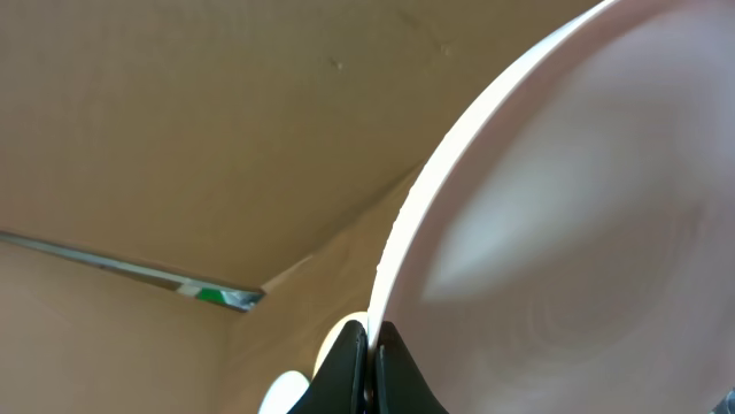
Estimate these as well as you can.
When you look at this photo, can you tell me which of the two, point 255,43 or point 523,144, is positioned farther away from the camera that took it? Answer in JSON.
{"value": "point 255,43"}
Pick the farther one: point 221,276 or point 368,71. Answer in JSON.
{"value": "point 221,276"}
Which lies at the greater depth: point 586,206 or point 201,274? Answer in JSON.
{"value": "point 201,274"}
